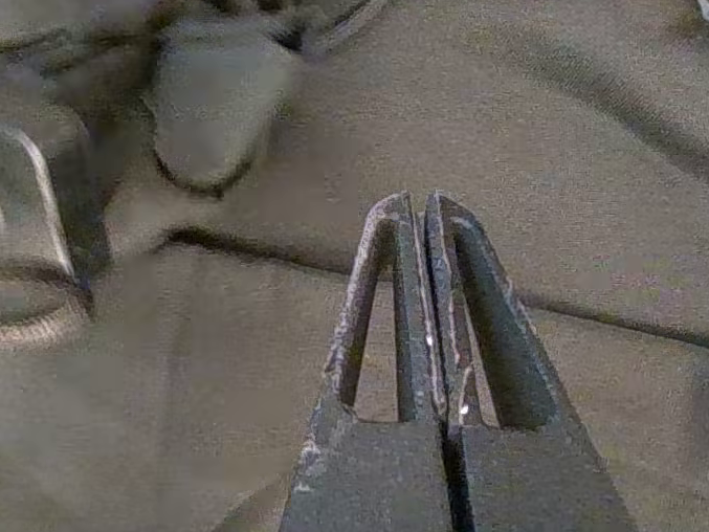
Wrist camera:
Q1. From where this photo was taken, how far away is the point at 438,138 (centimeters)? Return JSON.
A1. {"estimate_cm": 22.2}

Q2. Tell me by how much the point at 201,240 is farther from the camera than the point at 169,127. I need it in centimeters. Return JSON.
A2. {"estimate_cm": 3.5}

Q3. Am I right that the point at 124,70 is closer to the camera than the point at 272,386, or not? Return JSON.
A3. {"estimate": true}

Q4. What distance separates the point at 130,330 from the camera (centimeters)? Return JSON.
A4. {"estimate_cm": 25.7}

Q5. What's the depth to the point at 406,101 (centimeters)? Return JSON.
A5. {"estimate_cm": 22.1}

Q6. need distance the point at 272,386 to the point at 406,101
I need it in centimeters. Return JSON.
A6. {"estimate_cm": 11.2}

